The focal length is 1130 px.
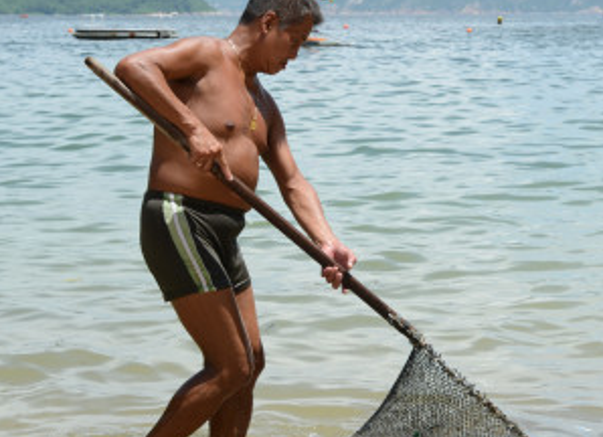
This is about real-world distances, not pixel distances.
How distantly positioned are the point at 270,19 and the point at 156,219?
34.8 inches

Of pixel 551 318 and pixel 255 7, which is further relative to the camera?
pixel 551 318

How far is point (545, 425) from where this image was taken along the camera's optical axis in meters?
5.35

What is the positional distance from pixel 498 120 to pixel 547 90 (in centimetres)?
808

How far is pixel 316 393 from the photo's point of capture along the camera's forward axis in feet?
19.7

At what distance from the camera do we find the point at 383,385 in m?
6.11

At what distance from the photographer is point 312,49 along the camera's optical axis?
57.2m

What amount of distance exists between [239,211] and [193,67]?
612mm

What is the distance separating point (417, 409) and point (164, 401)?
164 cm

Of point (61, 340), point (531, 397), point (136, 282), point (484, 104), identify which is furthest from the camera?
point (484, 104)

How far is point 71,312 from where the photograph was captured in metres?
7.62

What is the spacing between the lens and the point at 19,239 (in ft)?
32.6

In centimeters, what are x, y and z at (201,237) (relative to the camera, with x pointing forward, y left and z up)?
(442, 38, -7)

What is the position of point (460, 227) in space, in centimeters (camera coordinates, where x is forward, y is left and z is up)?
(1001, -141, -8)

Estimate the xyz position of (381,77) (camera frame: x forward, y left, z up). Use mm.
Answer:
(34648, -2458, 4346)

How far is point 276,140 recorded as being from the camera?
4758 mm

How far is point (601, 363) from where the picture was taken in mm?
6192

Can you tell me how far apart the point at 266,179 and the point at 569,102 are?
11262 mm

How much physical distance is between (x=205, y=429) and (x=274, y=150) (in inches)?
58.1

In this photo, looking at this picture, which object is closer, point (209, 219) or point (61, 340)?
point (209, 219)

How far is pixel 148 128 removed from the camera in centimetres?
1944

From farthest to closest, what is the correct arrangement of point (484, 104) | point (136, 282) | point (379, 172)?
point (484, 104) → point (379, 172) → point (136, 282)

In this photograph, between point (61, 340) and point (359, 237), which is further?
point (359, 237)
